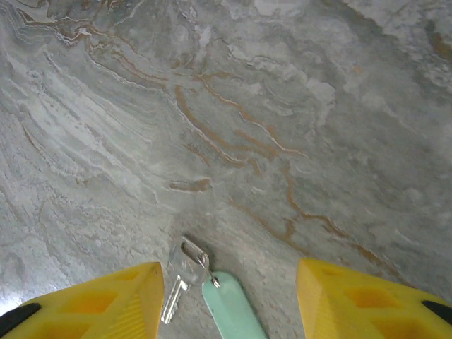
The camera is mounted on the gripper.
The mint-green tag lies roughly 48 millimeters from the fingertips.
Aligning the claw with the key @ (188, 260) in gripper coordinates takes 20 millimeters to the left and 29 millimeters down.
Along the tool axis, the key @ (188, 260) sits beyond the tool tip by 36 millimeters.
